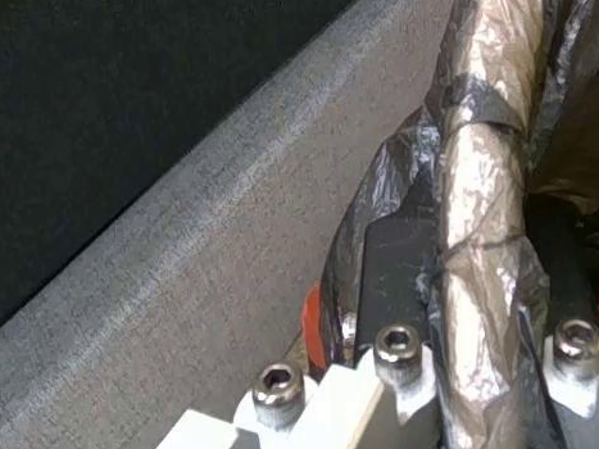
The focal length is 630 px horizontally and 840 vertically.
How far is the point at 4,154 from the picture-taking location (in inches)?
12.64

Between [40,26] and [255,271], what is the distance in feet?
0.57

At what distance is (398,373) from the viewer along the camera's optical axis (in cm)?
9.6

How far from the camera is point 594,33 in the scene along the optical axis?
130mm

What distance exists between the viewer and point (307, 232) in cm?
44.4

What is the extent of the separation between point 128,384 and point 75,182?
0.309ft

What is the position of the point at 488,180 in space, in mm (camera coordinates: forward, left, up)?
(100, -31, 5)

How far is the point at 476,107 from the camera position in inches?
4.09

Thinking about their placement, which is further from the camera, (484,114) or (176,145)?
(176,145)

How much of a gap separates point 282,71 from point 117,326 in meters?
0.15

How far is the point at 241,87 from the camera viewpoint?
387 millimetres

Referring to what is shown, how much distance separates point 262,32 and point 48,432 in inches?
7.88

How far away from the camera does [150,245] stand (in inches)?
14.77

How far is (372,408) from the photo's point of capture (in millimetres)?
86

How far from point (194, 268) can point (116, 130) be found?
0.07m

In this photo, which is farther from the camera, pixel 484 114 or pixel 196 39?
pixel 196 39

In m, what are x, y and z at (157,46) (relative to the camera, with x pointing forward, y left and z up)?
(0.339, 0.073, 0.070)

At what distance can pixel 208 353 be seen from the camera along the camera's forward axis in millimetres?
421

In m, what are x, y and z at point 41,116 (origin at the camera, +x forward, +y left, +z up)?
(0.322, 0.122, 0.040)

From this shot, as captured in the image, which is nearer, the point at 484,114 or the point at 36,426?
the point at 484,114

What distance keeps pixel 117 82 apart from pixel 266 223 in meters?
0.12
